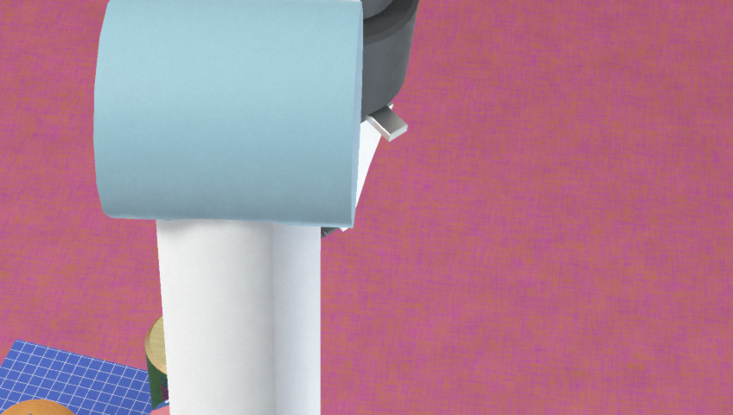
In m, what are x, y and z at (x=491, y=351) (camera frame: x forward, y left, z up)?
(2.341, -0.164, -0.188)

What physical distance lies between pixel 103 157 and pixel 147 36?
0.132 ft

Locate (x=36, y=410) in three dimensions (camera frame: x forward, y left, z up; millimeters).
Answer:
(1326, 244, -150)

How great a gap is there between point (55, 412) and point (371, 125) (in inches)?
18.48

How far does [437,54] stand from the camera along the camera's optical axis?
9.071 ft

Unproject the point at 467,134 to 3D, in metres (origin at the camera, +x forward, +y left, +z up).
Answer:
(2.637, -0.149, 0.108)

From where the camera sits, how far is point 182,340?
62.3 cm

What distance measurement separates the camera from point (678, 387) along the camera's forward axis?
230.2 cm

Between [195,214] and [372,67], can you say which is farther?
[372,67]

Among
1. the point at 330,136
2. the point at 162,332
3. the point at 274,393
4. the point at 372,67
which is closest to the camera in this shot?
the point at 330,136

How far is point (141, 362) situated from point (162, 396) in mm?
1004

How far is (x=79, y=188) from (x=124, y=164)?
201.9cm

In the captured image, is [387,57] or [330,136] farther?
[387,57]

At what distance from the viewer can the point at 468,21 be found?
282.4 centimetres

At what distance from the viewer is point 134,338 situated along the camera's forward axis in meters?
2.35

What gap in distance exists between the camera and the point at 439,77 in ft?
8.95

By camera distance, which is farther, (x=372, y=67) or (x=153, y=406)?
(x=153, y=406)

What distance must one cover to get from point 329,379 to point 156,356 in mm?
1006

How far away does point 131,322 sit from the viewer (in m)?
2.37

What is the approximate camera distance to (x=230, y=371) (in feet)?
2.04

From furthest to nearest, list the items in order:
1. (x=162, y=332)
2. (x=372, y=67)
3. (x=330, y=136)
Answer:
(x=162, y=332) > (x=372, y=67) > (x=330, y=136)

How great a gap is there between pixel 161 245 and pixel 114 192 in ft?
0.16

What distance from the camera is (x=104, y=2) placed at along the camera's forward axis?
112.12 inches
